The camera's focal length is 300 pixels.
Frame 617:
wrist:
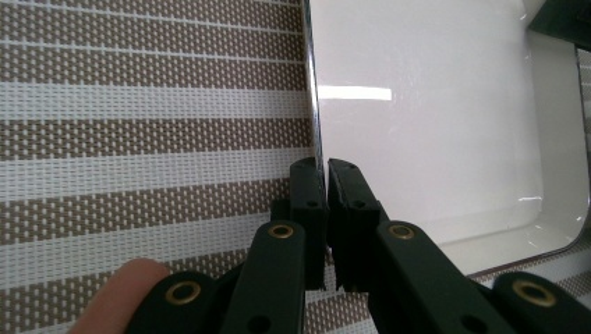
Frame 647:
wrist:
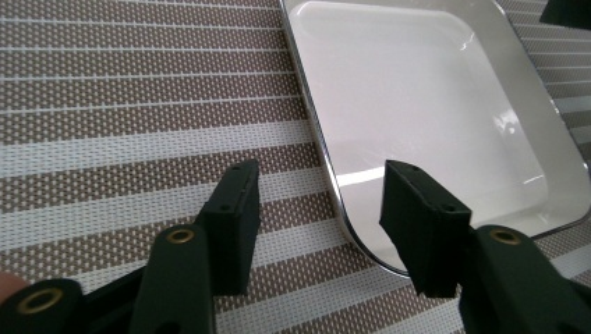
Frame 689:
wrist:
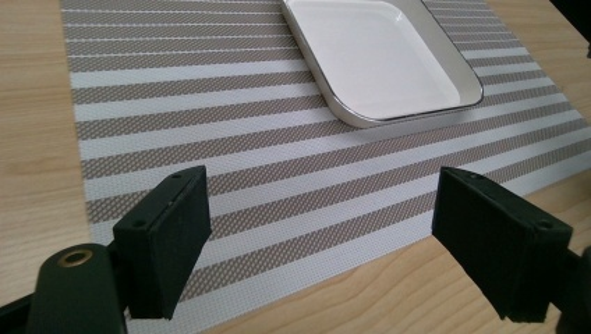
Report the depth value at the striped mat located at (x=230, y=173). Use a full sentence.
Looking through the camera, the striped mat located at (x=230, y=173) is about 17.0 cm away.

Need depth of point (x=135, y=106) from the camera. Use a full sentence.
Relative to the camera, point (x=135, y=106) sits at a depth of 17.0 cm.

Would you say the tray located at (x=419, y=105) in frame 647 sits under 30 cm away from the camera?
yes

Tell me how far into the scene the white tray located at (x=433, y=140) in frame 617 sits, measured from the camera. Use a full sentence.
The white tray located at (x=433, y=140) in frame 617 sits 13.3 cm from the camera.

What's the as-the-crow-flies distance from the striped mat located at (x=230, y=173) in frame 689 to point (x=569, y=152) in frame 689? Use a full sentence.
The distance separating the striped mat located at (x=230, y=173) in frame 689 and point (x=569, y=152) in frame 689 is roughly 31.9 cm.

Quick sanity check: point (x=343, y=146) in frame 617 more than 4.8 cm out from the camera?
yes

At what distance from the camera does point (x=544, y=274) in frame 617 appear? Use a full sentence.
The estimated depth of point (x=544, y=274) in frame 617 from the camera is 15.6 cm.

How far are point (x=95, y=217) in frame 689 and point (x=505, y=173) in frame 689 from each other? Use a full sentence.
The distance from point (x=95, y=217) in frame 689 to point (x=505, y=173) in frame 689 is 28.3 cm.

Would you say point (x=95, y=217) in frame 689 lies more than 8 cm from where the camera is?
yes

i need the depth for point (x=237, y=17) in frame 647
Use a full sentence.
Point (x=237, y=17) in frame 647 lies at roughly 14.4 cm from the camera.

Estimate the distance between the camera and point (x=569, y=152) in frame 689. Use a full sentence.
Along the camera's viewing axis, point (x=569, y=152) in frame 689 is 28.6 cm out.

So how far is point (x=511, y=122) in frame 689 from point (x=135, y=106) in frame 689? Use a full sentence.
From point (x=511, y=122) in frame 689 to point (x=135, y=106) in frame 689 it is 30.8 cm.

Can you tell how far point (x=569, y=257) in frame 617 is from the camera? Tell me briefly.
Point (x=569, y=257) in frame 617 sits 16.7 cm from the camera.

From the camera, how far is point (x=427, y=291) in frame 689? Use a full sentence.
Relative to the camera, point (x=427, y=291) in frame 689 sits at a depth of 17.4 cm.

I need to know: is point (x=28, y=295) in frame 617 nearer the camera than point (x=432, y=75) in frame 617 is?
yes

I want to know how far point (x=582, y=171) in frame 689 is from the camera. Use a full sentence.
The camera sees point (x=582, y=171) in frame 689 at a depth of 27.7 cm.

